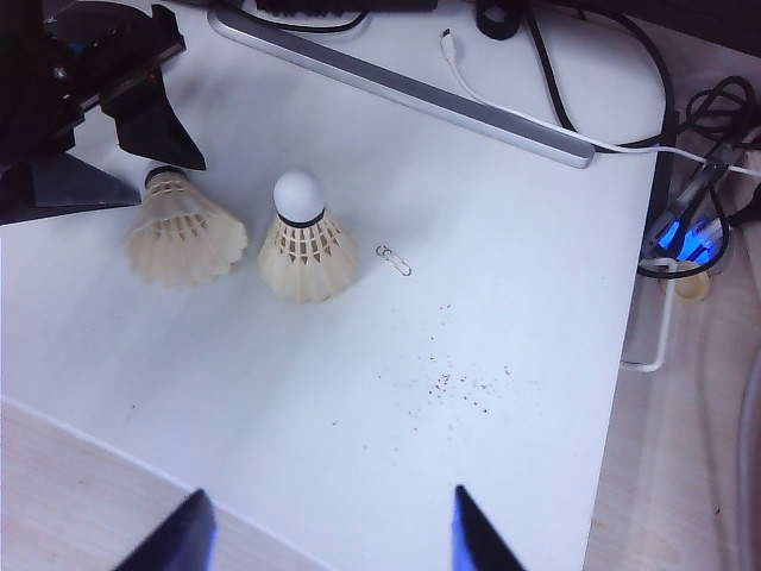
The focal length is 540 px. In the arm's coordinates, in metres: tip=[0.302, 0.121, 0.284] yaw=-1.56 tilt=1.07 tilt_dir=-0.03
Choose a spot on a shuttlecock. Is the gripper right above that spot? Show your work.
Shuttlecock: pixel (307, 256)
Where the gripper would land: (342, 557)
Gap right in the picture ≈ -0.028 m
Gap up in the picture ≈ 0.149 m
Picture right, in the arm's axes = (cos(yaw), sin(yaw)) = (cos(-1.56), sin(-1.56)) = (0.011, -1.000)
Picture up, in the arm's axes = (-sin(yaw), cos(yaw)) = (1.000, 0.011)
Move = gap right × picture right + gap up × picture up = -0.028 × (0.011, -1.000) + 0.149 × (1.000, 0.011) = (0.149, 0.030) m
Goal = tip + move = (0.302, 0.121) + (0.149, 0.030) = (0.451, 0.151) m
Length of the move = √(0.149² + 0.030²) = 0.152 m
Lined up (within 0.02 m)? 0.152 ≥ 0.02, so no
